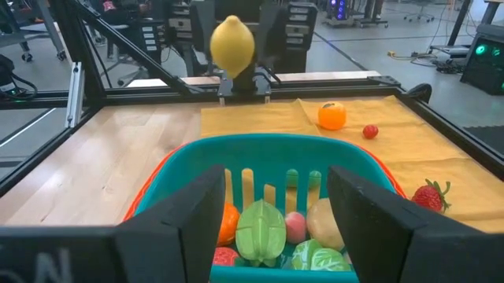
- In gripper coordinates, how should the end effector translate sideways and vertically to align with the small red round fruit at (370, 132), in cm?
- right: 20.1 cm and down: 9.0 cm
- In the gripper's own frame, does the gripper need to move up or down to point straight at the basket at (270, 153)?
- down
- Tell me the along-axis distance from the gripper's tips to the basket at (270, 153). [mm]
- approx. 174 mm
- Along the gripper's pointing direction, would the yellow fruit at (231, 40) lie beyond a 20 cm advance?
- no
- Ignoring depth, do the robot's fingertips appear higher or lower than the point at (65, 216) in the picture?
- higher
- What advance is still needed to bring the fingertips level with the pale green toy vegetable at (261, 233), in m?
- approx. 0.106 m
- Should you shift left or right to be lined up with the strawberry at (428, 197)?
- right
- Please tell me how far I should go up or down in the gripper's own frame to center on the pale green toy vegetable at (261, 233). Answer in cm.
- down: 11.4 cm
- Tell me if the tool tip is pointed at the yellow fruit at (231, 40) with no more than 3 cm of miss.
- no
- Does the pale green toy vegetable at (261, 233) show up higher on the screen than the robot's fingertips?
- no
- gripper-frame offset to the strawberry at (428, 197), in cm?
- right: 20.7 cm, down: 12.0 cm and forward: 17.6 cm
